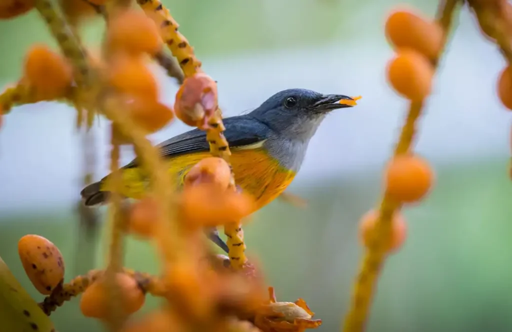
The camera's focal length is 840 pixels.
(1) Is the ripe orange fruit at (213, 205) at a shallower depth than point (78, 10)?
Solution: yep
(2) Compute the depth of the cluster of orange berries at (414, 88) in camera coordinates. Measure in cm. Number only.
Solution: 23
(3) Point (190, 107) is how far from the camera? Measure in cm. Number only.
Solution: 25
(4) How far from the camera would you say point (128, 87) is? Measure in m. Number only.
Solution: 0.23
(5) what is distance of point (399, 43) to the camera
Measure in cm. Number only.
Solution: 24
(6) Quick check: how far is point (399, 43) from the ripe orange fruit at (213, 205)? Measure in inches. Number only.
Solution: 3
